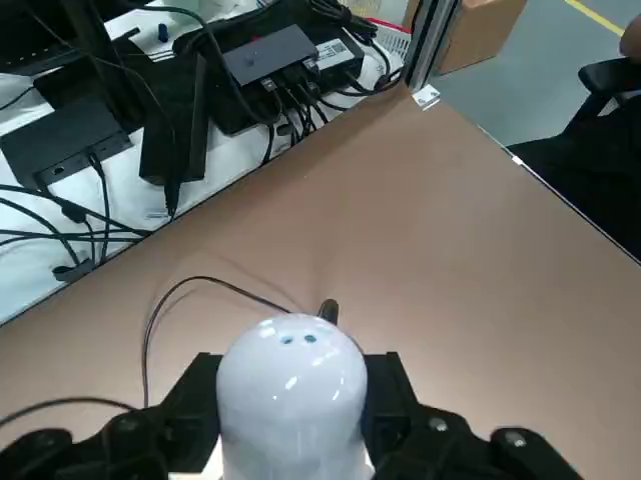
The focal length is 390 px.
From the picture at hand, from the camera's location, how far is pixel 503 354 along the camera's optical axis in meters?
0.480

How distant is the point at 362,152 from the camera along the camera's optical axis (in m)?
0.592

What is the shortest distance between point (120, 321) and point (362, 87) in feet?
1.571

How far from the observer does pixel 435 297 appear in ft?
1.657

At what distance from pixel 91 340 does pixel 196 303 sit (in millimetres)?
124

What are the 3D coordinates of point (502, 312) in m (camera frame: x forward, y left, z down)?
(0.503, -0.233, 0.089)

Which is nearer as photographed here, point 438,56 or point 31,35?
point 31,35

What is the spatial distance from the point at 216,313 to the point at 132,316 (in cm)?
10.0

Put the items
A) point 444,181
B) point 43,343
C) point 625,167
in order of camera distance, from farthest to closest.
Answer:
point 625,167 → point 444,181 → point 43,343

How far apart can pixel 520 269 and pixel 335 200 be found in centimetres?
27.4

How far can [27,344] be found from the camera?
441 mm

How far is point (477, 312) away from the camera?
50.0 cm

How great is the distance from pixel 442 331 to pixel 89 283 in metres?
0.443

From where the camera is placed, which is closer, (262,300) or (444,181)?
(262,300)

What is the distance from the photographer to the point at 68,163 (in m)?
0.526

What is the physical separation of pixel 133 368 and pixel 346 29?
61.5 cm

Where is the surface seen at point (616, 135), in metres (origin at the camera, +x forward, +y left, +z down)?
(0.798, -0.609, -0.226)

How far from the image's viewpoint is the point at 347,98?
634 mm

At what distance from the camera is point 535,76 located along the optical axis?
5.668 ft

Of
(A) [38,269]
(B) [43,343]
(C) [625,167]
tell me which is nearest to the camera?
(B) [43,343]

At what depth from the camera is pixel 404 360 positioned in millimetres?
468

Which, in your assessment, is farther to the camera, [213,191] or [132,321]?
[213,191]

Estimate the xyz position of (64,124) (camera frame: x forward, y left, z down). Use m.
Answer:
(0.537, 0.363, -0.168)
